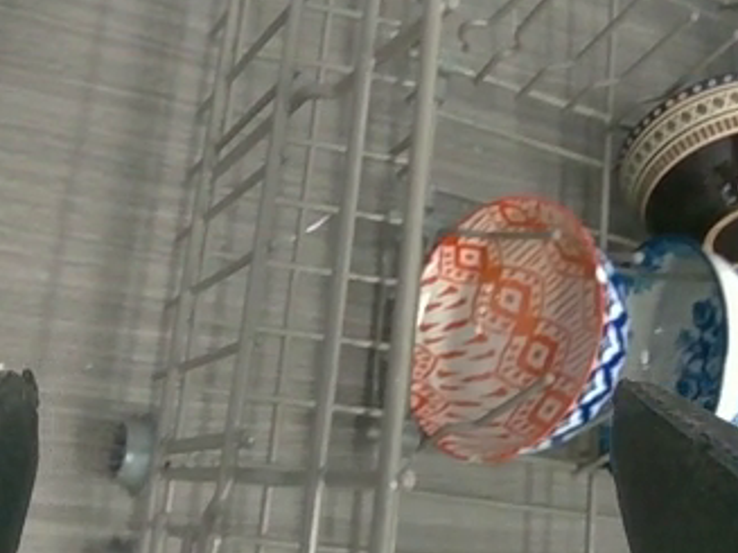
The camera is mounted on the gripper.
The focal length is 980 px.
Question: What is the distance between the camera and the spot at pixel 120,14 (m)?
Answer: I'd say 0.460 metres.

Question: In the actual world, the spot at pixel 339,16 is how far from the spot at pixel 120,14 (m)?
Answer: Estimated: 0.114 metres.

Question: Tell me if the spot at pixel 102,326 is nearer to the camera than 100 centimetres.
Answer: Yes

